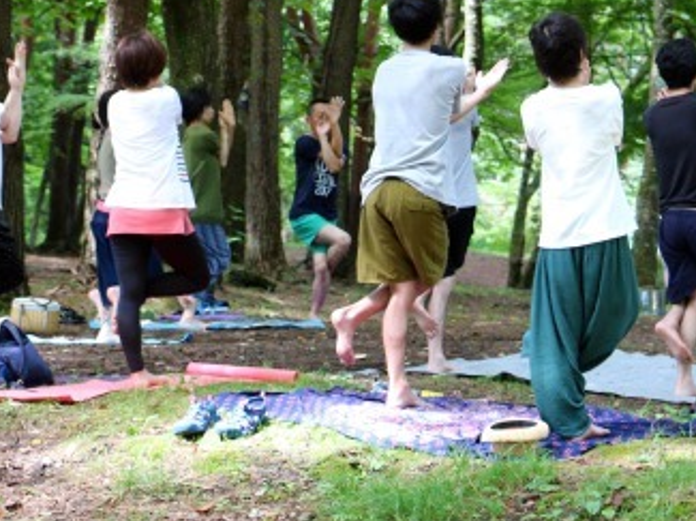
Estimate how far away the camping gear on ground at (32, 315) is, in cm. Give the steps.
Endpoints: (9, 315), (61, 315)
True size ≈ 36.8 cm
Size in pixels = 61 - 9 = 52 px
Focal length ≈ 1600 px
Distance from the camera = focal length * true size / size in pixels = 1600 * 36.8 / 52 = 1132.3 cm
